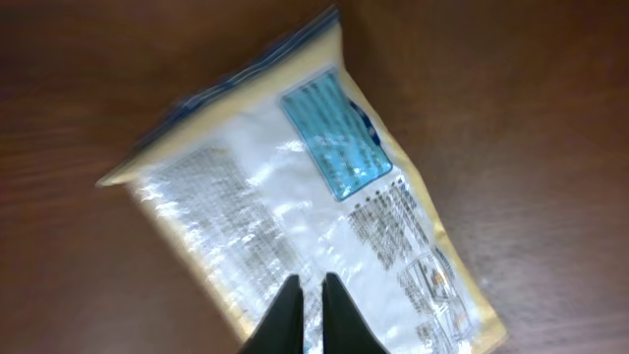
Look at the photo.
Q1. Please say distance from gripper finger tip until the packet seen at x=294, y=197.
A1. 3.2 inches

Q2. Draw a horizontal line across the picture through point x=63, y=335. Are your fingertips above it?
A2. yes

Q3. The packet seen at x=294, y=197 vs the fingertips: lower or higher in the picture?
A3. higher

